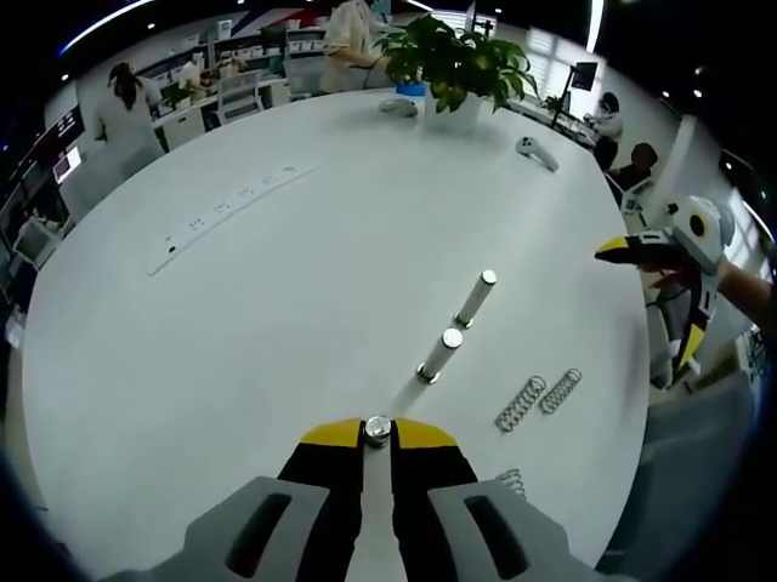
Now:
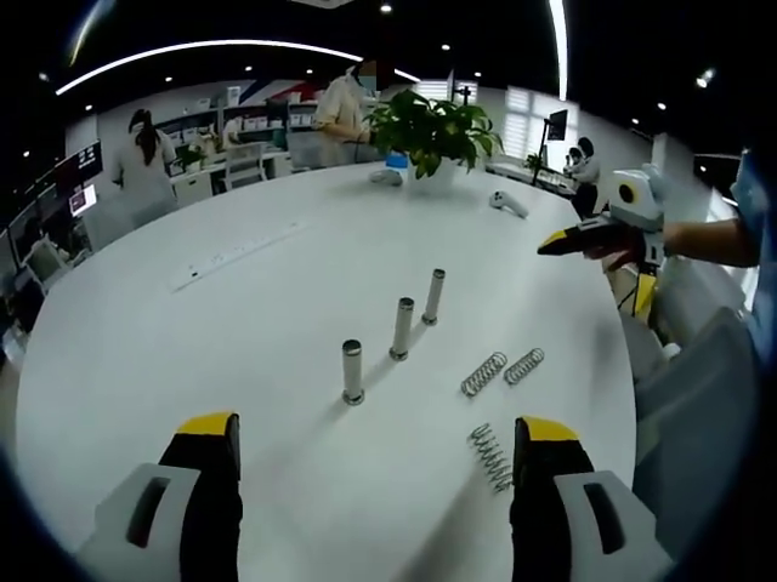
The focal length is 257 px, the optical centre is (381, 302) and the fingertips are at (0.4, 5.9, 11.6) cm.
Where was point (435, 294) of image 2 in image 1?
[477, 298]
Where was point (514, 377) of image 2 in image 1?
[550, 406]
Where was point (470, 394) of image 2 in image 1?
[506, 430]
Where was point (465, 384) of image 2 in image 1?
[502, 418]
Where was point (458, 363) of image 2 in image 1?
[494, 387]
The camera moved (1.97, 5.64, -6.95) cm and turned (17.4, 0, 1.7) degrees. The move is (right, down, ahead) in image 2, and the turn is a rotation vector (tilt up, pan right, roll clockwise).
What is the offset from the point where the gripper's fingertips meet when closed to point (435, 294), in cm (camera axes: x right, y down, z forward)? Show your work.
In image 1: (477, 298)
Lens distortion: small
With the camera's turn undone = (477, 298) rotated by (-17.4, 0, -1.7) degrees = (482, 375)
Shift in y = 375 − 294 = 81 px
Pixels from centre = 375 − 302 = 73 px
Depth = (focal length × move down − pixels from centre × move ahead) / shift = (257 × 5.64 − 73 × (-6.95)) / 81 = (1449.48 − (-507.35)) / 81 = 1956.83 / 81 = 24.2 cm
Right of the camera = (x − centre x) × depth / focal length = (435 − 381) × 24.2 / 257 = 5.1 cm
Down from the camera = (y − centre y) × depth / focal length = (294 − 302) × 24.2 / 257 = -0.8 cm
From the fingertips = (right, down, depth) − fingertips = (5.1, -0.8, 24.2) − (0.4, 5.9, 11.6) = (4.7, -6.7, 12.6) cm
Between the fingers? no
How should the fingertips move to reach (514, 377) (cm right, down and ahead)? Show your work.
In image 1: (550, 406)
Lens distortion: too large to triangulate
Depth by eye ≈ 19.3 cm
Right of the camera ≈ 11.4 cm
Down from the camera ≈ 6.5 cm
From the fingertips = (right, down, depth) − fingertips = (11.4, 6.5, 19.3) − (0.4, 5.9, 11.6) = (11.0, 0.6, 7.7) cm
Between the fingers? no
